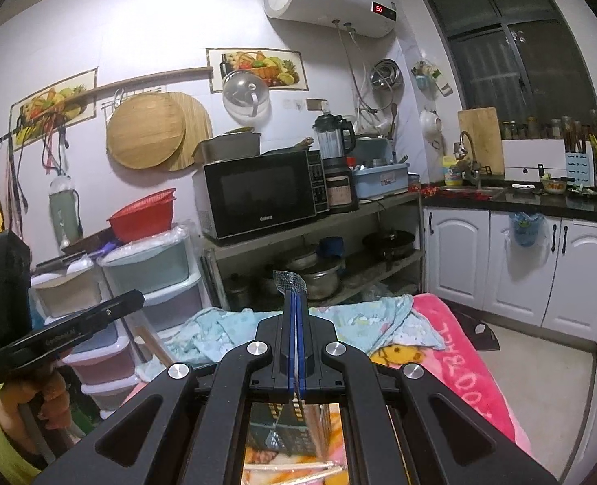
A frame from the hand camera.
Say how far the spot at column 417, row 209 is from the spot at column 321, row 235. Answer in metres. Round it.
0.60 metres

depth of the spot at column 487, row 117 relative to the spot at column 120, row 110, how much more
Answer in metres. Round it.
0.36 metres

Give an estimate of the distance between the spot at column 109, row 96 and the spot at column 120, row 110. Answer in metres. Round it.
0.13 metres

